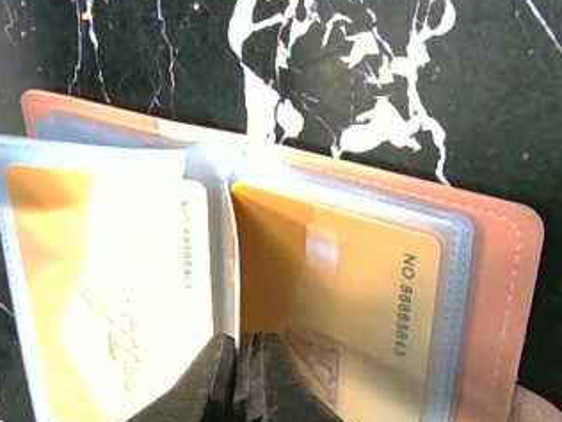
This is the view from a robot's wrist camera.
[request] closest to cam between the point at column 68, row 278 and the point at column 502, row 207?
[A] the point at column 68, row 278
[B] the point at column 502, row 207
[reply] [B]
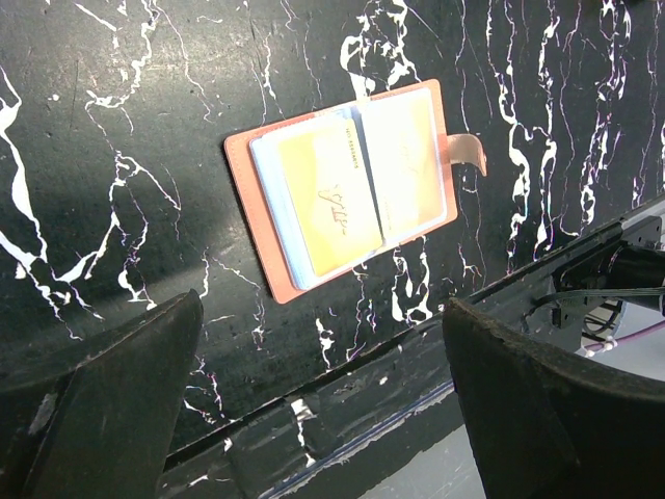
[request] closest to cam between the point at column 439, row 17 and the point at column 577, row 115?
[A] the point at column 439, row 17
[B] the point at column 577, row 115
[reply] [A]
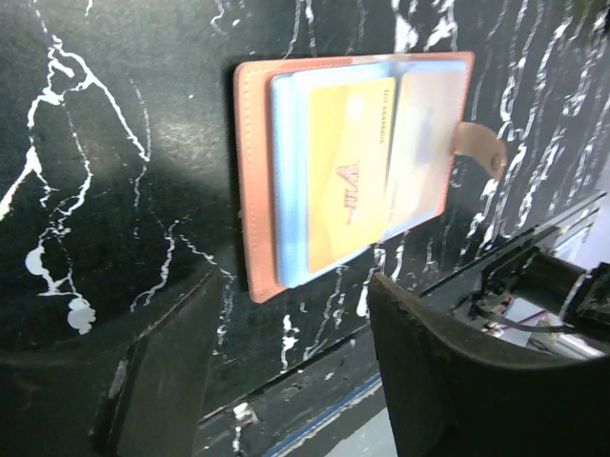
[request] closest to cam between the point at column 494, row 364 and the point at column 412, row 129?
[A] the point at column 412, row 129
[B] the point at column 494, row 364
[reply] [B]
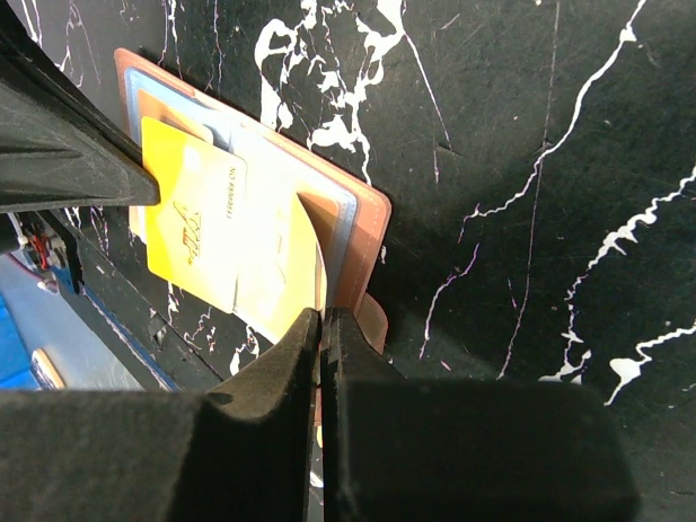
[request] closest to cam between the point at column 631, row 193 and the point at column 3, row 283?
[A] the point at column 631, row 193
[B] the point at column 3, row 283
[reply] [A]
